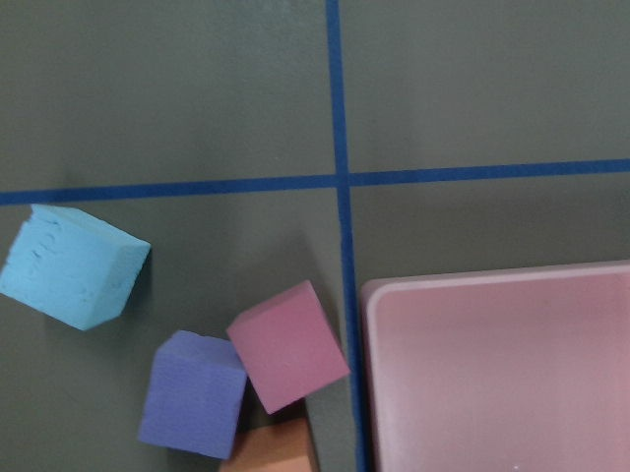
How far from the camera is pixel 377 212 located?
350mm

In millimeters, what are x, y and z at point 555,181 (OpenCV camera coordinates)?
(188, -42, 355)

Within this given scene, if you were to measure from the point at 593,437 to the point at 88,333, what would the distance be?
1.310ft

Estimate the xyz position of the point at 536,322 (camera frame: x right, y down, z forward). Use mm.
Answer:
(173, 68, 353)

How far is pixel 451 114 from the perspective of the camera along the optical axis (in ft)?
1.15

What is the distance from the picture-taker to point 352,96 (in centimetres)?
34.9

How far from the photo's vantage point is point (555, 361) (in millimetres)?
354

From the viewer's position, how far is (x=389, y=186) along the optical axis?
0.35m

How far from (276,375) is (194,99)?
0.21 meters

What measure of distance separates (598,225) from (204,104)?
1.051ft

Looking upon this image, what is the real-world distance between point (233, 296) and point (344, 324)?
0.09 metres

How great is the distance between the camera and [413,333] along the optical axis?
35.0cm

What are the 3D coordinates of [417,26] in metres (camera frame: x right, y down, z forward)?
(0.079, -0.161, 0.350)

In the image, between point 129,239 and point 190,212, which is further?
point 190,212

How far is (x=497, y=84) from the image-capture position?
353 mm

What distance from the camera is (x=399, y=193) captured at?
35.1 centimetres

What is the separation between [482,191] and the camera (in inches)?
13.89

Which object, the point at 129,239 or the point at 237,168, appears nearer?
the point at 129,239

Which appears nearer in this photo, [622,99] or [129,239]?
[129,239]

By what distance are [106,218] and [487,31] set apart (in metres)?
0.33

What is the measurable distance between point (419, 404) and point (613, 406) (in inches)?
6.06
